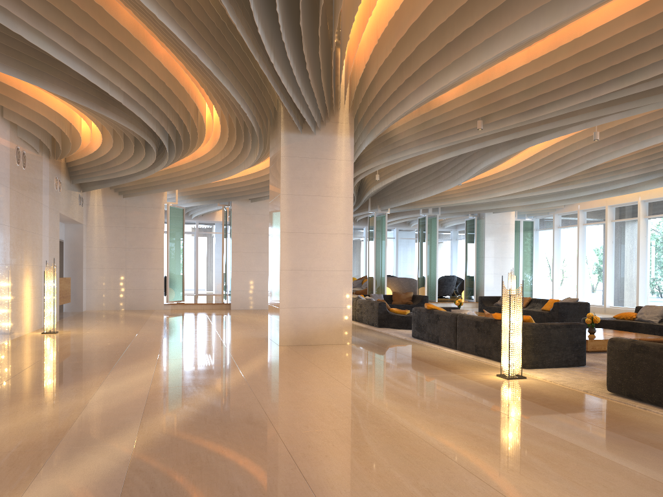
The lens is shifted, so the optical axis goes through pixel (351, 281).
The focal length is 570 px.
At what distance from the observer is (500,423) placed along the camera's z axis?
4638mm

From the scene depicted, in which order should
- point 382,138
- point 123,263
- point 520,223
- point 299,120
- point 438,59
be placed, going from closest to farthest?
1. point 438,59
2. point 299,120
3. point 382,138
4. point 123,263
5. point 520,223

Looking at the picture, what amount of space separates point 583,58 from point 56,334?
9.89m

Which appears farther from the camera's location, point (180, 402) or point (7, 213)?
point (7, 213)

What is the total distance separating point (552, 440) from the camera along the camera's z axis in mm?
4177

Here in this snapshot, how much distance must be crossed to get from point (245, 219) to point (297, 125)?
1010 centimetres

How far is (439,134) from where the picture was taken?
32.9 feet

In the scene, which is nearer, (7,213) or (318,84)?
(318,84)

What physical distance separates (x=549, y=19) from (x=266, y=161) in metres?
10.3

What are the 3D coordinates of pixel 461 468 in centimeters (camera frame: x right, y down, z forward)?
(68, 115, 355)

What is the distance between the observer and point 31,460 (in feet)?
11.9

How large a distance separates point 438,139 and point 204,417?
7168 mm

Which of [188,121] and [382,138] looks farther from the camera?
[382,138]

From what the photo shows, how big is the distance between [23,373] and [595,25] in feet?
24.9

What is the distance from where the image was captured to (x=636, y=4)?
5.78m

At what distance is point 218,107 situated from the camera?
32.7 ft

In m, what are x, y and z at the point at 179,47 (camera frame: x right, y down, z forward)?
(-1.98, -2.69, 6.61)

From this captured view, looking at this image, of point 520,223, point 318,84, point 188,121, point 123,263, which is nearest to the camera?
point 318,84

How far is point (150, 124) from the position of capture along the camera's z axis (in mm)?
9139

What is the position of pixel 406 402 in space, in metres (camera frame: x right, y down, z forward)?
(0.52, 1.13, 5.38)

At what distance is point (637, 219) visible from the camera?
694 inches

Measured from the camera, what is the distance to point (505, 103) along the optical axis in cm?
845

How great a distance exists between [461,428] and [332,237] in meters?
5.68
